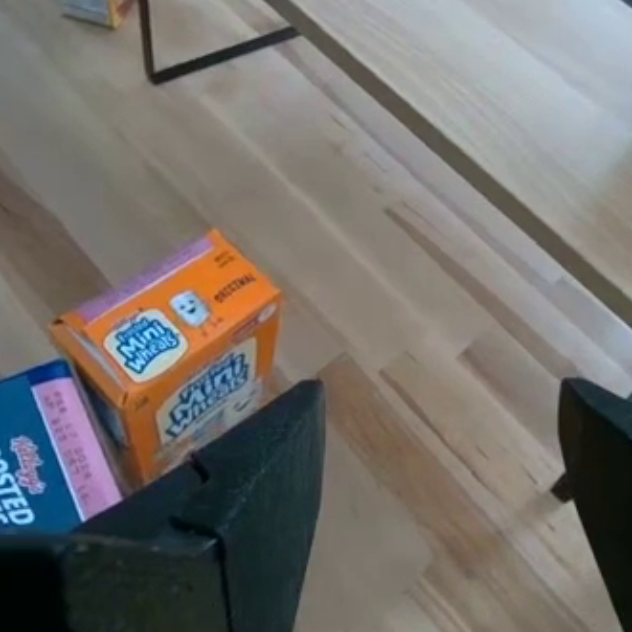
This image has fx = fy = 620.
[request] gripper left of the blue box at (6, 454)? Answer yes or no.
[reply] no
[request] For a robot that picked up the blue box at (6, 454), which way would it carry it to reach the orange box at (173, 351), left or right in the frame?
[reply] right
